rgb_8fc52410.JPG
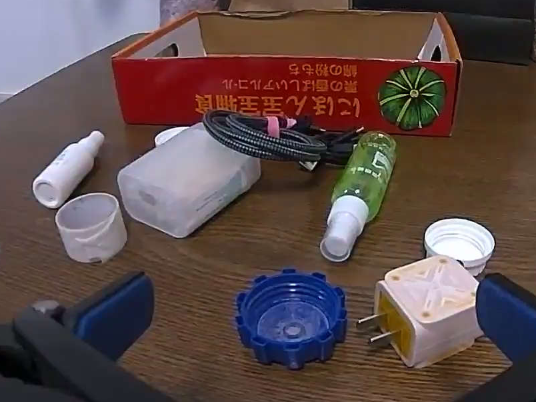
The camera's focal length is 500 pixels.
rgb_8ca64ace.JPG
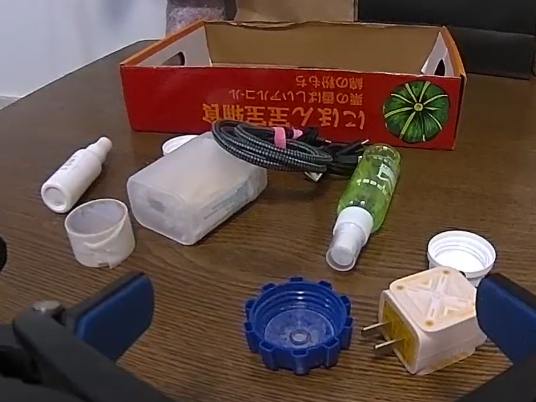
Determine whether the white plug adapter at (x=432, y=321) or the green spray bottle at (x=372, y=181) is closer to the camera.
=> The white plug adapter.
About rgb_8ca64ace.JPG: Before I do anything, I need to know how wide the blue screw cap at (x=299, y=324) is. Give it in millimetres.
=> 52 mm.
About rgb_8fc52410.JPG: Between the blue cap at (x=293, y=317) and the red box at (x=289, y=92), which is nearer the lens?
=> The blue cap.
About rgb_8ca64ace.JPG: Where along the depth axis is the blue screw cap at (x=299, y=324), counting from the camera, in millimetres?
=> 239 mm.
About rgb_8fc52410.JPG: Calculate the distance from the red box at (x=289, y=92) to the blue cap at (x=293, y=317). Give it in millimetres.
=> 242 mm.
